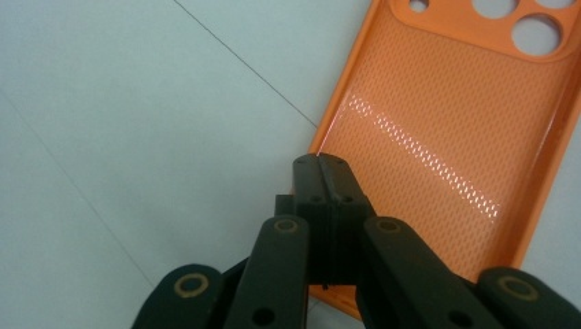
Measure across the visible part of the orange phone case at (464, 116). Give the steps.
True span ≈ 8.0 cm
Opposite edges: (345, 68), (561, 155)
Span in pixels = √((561 - 345)² + (155 - 68)²) = 233 px
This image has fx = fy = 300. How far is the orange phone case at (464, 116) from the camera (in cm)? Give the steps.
Depth = focal length × true span / span in pixels = 300 × 8.0 / 233 = 10.3 cm
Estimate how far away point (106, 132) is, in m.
0.135
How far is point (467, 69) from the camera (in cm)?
11.3
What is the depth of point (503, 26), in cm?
11.3
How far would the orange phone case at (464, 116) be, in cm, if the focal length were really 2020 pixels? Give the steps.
Depth = focal length × true span / span in pixels = 2020 × 8.0 / 233 = 69.4 cm
